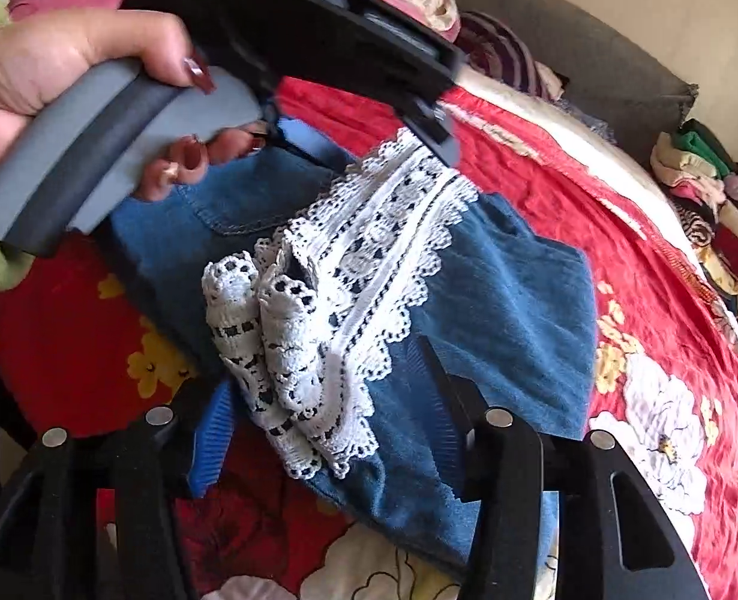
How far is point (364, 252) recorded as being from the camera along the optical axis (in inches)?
6.53

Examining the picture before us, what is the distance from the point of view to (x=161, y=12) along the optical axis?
3.27 inches

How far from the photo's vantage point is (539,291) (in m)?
0.205

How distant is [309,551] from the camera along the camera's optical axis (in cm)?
11.0

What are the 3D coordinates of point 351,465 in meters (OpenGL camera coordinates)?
(-0.005, -0.057, -0.118)

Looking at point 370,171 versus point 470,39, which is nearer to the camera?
point 370,171

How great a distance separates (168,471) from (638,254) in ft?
1.690

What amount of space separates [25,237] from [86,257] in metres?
0.067

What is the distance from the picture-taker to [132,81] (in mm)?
92

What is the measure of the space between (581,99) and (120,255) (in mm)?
2104

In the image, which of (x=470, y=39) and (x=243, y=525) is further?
(x=470, y=39)

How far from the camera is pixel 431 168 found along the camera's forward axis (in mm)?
209

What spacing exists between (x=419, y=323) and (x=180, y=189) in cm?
13.5

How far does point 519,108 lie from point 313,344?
1071 mm

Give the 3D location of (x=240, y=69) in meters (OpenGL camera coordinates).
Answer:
(-0.048, 0.088, -0.116)

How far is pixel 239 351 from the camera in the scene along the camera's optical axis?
11.0 centimetres

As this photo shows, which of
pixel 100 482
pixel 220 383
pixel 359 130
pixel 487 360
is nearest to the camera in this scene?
pixel 100 482

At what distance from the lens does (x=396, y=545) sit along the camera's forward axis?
0.380 ft

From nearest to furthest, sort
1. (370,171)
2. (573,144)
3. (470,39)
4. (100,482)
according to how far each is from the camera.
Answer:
1. (100,482)
2. (370,171)
3. (573,144)
4. (470,39)

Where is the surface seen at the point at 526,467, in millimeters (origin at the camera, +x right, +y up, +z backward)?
(33, -35, -66)

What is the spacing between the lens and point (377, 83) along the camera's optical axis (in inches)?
5.22

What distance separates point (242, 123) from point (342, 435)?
4.90 inches

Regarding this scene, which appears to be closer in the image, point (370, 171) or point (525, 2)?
point (370, 171)
